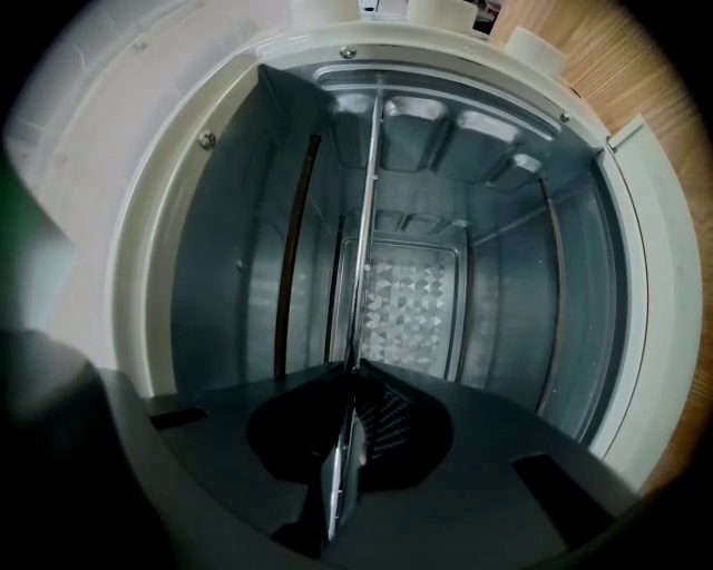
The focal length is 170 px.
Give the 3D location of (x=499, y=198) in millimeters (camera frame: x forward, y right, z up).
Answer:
(119, 133, 75)

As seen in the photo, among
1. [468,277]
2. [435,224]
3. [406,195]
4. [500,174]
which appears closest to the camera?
[500,174]

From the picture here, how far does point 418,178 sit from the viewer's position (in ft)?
0.405

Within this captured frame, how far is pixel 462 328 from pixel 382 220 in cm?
21.0

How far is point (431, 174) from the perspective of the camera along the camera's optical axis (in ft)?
0.374

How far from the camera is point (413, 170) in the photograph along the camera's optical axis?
115 mm

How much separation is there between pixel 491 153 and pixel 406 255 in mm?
194

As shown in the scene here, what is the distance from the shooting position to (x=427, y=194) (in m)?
0.143

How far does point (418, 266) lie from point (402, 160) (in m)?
0.184

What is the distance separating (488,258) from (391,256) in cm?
14.5

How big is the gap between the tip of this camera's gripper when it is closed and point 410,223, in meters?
0.183

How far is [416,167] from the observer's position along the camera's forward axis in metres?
0.110

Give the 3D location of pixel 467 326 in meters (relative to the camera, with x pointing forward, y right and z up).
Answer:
(0.234, 0.176, -0.075)

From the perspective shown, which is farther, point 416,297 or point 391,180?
point 416,297

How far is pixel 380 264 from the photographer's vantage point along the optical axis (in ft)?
0.874

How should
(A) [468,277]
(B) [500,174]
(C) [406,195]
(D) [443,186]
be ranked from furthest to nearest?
(A) [468,277] > (C) [406,195] > (D) [443,186] > (B) [500,174]

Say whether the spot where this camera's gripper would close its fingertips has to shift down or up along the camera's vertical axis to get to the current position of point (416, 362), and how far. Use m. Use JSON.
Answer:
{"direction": "down", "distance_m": 0.082}

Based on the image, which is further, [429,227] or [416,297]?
[416,297]

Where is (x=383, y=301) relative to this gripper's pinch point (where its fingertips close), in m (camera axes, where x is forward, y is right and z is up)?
(0.156, 0.050, 0.019)

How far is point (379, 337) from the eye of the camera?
0.257 m

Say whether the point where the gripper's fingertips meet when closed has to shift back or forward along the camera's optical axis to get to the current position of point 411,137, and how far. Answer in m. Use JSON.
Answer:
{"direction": "back", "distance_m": 0.024}

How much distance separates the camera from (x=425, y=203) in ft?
0.522

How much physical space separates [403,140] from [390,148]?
1.1 centimetres

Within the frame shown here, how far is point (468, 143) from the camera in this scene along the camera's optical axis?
0.249 ft

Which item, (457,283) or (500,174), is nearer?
(500,174)

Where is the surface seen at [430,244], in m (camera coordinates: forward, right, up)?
(0.257, 0.120, 0.057)

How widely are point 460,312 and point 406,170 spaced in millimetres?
230
